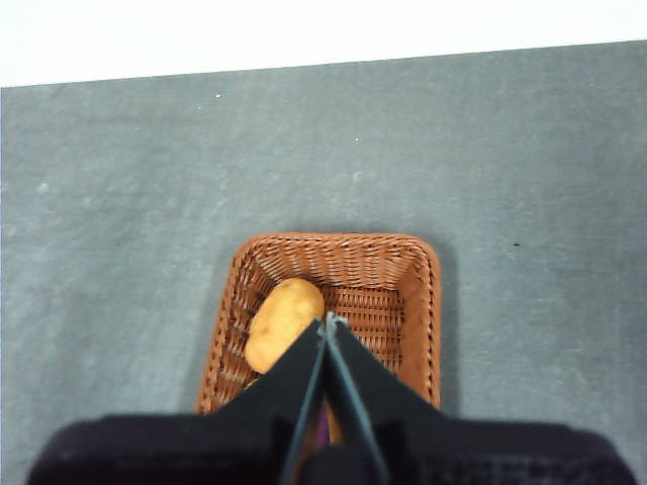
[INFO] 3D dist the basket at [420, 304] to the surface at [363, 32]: 350 mm
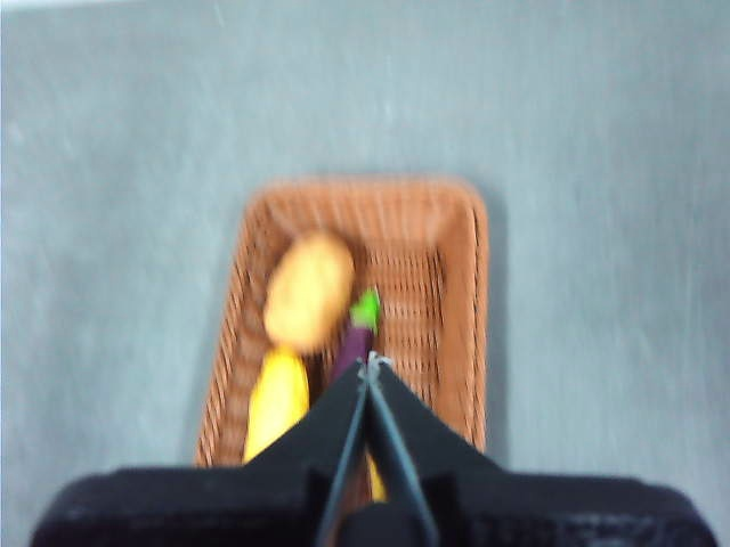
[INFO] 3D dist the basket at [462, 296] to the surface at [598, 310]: 118 mm
